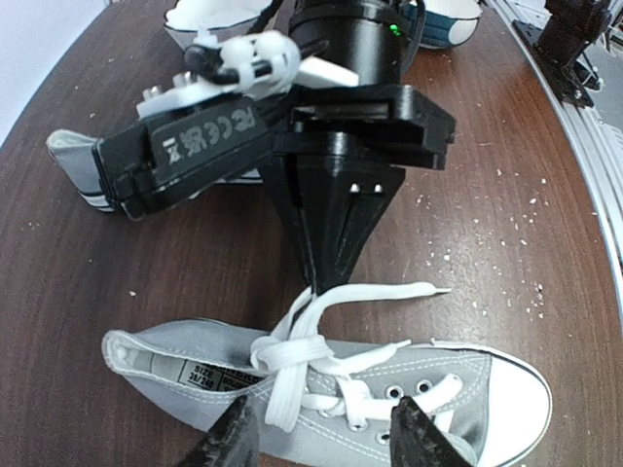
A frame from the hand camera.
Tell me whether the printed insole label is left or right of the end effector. left
